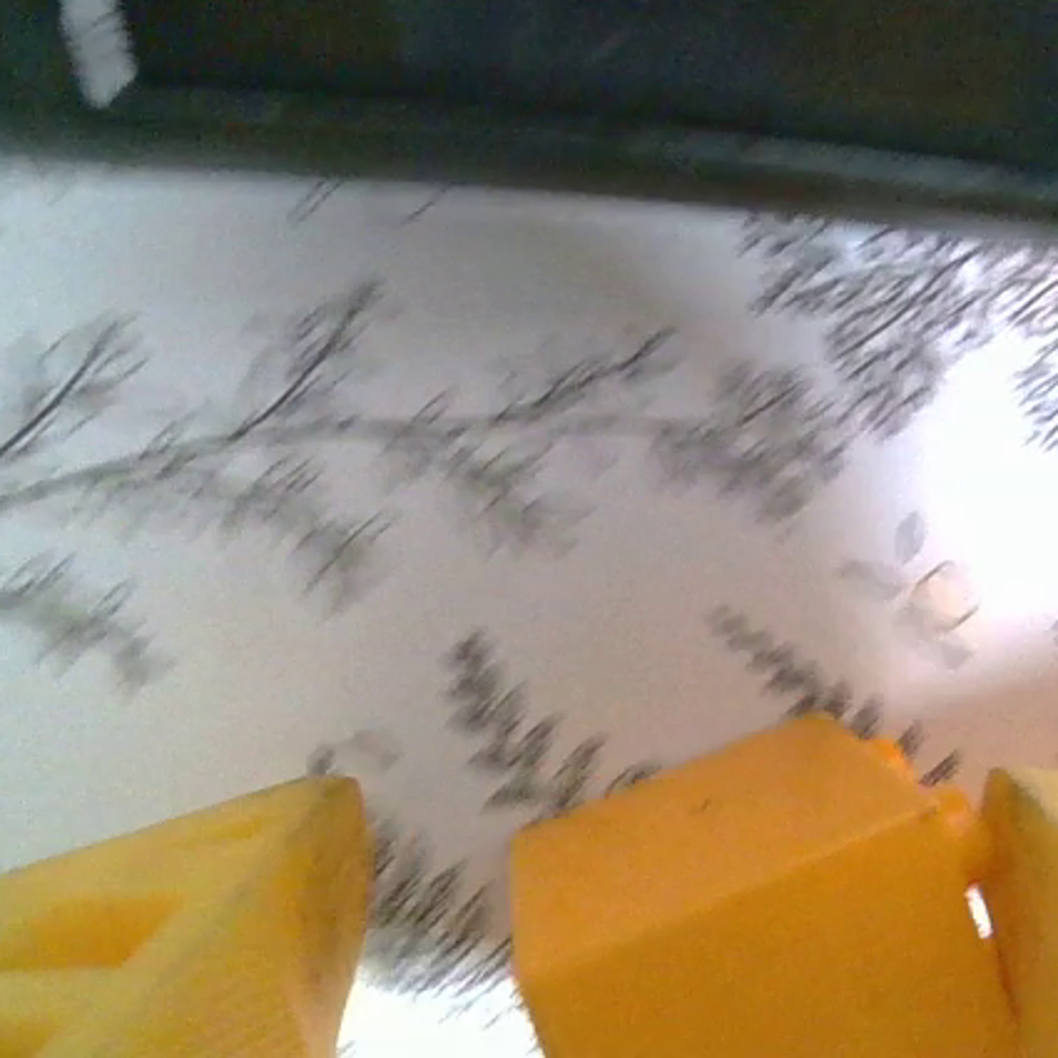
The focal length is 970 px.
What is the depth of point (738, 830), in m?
0.09
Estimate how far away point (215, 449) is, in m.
0.10
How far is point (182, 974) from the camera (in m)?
0.06
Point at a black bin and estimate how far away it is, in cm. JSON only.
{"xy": [596, 13], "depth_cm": 7.1}
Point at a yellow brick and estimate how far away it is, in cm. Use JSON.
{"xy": [772, 932], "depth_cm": 8.2}
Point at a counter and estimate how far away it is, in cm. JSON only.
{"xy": [596, 436], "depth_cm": 10.9}
